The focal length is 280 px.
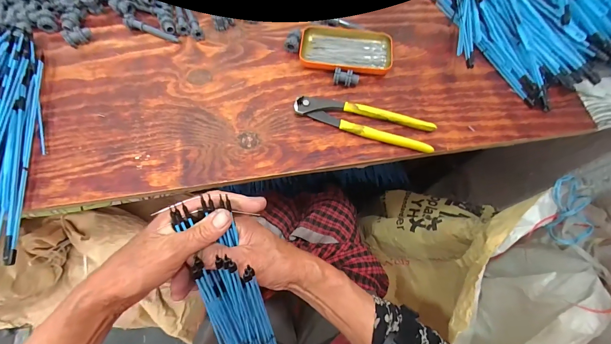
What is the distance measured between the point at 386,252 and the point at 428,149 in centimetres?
52.2

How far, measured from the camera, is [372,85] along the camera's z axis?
45.2 centimetres

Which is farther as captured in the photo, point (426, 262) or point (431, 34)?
point (426, 262)

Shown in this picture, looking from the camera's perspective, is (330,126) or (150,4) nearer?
(330,126)

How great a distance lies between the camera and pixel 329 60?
46.4 centimetres

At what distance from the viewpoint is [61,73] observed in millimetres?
448

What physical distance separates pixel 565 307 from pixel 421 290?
14.54 inches

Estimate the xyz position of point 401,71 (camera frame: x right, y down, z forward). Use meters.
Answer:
(0.158, -0.166, 0.468)

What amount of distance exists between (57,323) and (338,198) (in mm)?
491

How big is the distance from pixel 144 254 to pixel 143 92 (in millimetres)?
299

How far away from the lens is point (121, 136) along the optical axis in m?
0.402

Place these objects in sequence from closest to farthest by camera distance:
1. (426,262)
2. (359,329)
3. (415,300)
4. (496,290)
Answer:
1. (359,329)
2. (496,290)
3. (426,262)
4. (415,300)

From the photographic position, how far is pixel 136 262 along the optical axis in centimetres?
23.4

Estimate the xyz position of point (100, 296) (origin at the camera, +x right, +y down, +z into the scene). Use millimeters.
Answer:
(-169, 103, 233)

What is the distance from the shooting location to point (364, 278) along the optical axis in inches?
20.83

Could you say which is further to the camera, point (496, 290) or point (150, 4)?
point (496, 290)

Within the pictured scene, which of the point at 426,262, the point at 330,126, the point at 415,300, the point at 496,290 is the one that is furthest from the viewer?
the point at 415,300

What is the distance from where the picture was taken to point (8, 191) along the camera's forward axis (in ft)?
1.196

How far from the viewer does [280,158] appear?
0.397 meters

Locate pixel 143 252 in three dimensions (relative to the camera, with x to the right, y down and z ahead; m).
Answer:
(-0.138, 0.068, 0.240)

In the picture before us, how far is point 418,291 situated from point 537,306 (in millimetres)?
332

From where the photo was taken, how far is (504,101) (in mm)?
452

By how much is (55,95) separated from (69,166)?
12.9 centimetres
